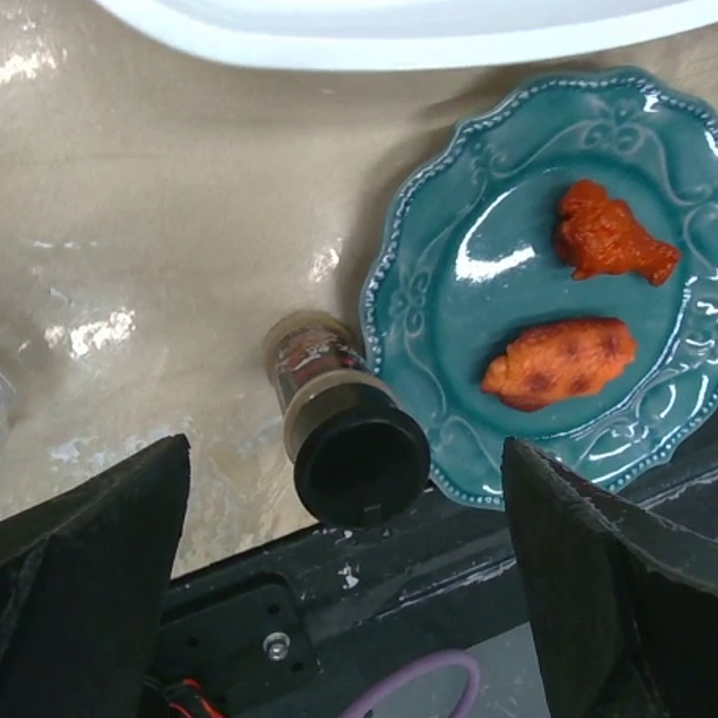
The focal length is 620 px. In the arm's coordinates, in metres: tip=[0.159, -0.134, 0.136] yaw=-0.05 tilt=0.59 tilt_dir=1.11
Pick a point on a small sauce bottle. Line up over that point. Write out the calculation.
Small sauce bottle: at (359, 453)
Where the gripper would land: (311, 380)
Error right in the image ≈ 0.009 m
Error up in the image ≈ -0.014 m
Image right, in the arm's axes = (cos(yaw), sin(yaw)) = (cos(-0.05), sin(-0.05)) = (0.999, -0.050)
Image up, in the arm's axes = (-sin(yaw), cos(yaw)) = (0.050, 0.999)
Move = error right × image right + error up × image up = 0.009 × (0.999, -0.050) + (-0.014) × (0.050, 0.999) = (0.008, -0.014) m
New position = tip + move = (0.159, -0.134) + (0.008, -0.014) = (0.167, -0.148) m
Distance to move = √(0.008² + (-0.014)²) = 0.016 m
Lined up already (within 0.02 m)? 0.016 < 0.02, so yes
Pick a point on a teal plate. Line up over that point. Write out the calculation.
Teal plate: at (467, 272)
Where the gripper would land: (311, 380)
Error right in the image ≈ 0.082 m
Error up in the image ≈ 0.017 m
Image right, in the arm's axes = (cos(yaw), sin(yaw)) = (cos(-0.05), sin(-0.05)) = (0.999, -0.050)
Image up, in the arm's axes = (-sin(yaw), cos(yaw)) = (0.050, 0.999)
Move = error right × image right + error up × image up = 0.082 × (0.999, -0.050) + 0.017 × (0.050, 0.999) = (0.083, 0.013) m
New position = tip + move = (0.159, -0.134) + (0.083, 0.013) = (0.242, -0.121) m
Distance to move = √(0.083² + 0.013²) = 0.084 m
Lined up already (within 0.02 m)? 0.084 ≥ 0.02, so no
